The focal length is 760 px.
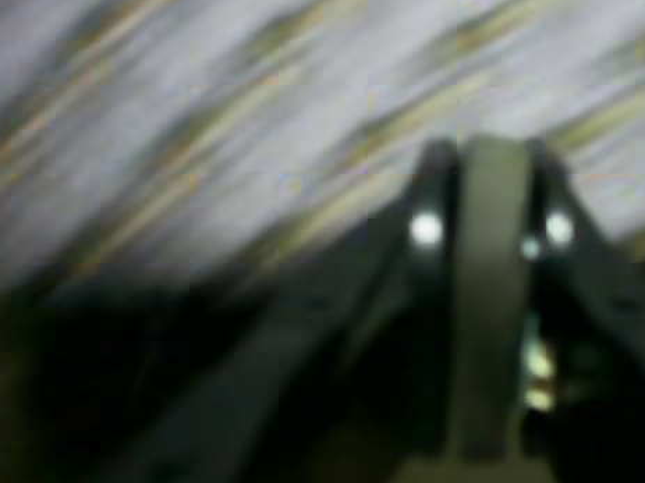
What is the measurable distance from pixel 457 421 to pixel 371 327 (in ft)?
0.084

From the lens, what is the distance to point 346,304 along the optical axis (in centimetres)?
8.6

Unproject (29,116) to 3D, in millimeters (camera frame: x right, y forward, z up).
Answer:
(-60, 175, 27)

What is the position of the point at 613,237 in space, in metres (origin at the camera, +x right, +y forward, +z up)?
(0.062, 0.152, 0.001)

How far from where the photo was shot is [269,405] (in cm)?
7.1

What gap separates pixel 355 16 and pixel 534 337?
0.088 metres

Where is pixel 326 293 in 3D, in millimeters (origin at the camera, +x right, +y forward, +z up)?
(1, 89, -6)

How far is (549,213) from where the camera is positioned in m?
0.095

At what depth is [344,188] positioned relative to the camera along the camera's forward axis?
16.3 cm

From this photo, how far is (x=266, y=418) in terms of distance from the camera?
0.070m

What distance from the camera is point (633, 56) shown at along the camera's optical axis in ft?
0.481

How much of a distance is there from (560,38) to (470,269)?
7.5 cm

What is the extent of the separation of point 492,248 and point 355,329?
2.4 cm

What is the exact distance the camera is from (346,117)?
161 mm

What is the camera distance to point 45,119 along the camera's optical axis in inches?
6.87

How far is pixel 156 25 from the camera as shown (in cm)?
16.7

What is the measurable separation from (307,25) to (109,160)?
0.051m

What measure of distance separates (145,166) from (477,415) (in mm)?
98
